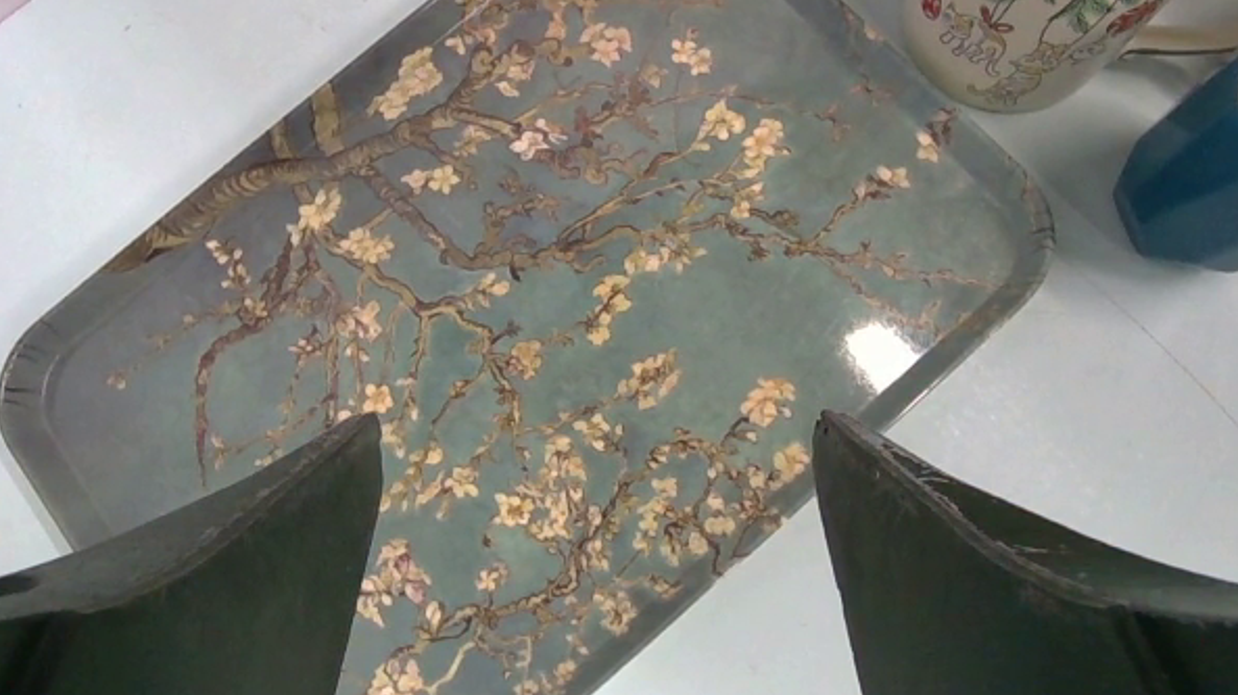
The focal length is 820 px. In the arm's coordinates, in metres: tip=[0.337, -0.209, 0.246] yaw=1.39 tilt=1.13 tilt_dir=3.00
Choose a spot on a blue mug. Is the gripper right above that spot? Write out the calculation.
Blue mug: pixel (1191, 193)
Where the gripper would land: (654, 495)
Offset right in the picture ≈ 0.217 m
Offset up in the picture ≈ 0.109 m
Picture right, in the arm's axes = (cos(yaw), sin(yaw)) = (cos(1.39), sin(1.39)) = (0.180, 0.984)
Picture up, in the arm's axes = (-sin(yaw), cos(yaw)) = (-0.984, 0.180)
Move = offset right * picture right + offset up * picture up = 0.217 * (0.180, 0.984) + 0.109 * (-0.984, 0.180) = (-0.068, 0.233) m
New position = tip + move = (0.337, -0.209) + (-0.068, 0.233) = (0.269, 0.024) m
Distance to move = sqrt((-0.068)^2 + 0.233^2) = 0.243 m
Lined up (within 0.02 m)? 0.243 >= 0.02, so no
